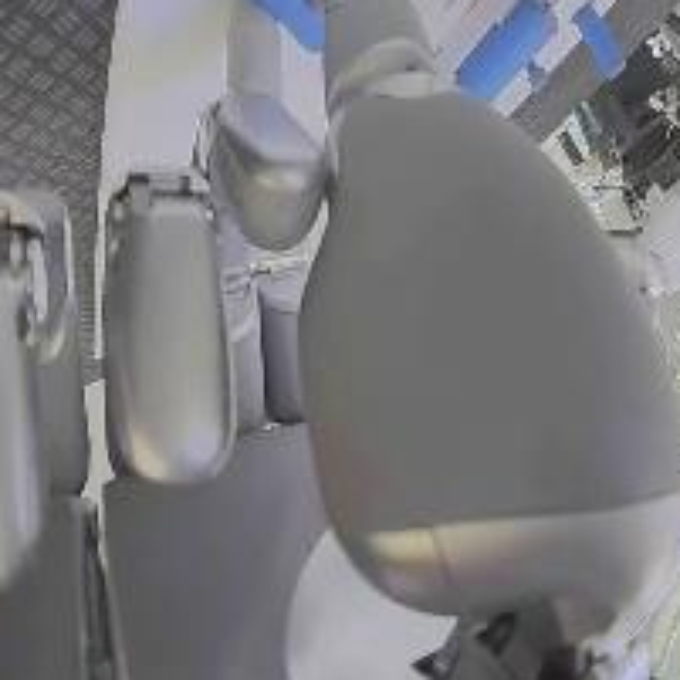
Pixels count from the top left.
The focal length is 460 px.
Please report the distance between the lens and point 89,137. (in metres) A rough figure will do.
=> 0.13 m
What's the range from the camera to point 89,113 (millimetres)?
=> 124 mm
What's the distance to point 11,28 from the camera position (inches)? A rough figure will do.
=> 3 in
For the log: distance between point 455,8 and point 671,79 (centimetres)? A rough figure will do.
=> 167 cm
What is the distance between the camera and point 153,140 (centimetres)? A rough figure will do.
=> 15 cm
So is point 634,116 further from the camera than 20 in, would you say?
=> yes
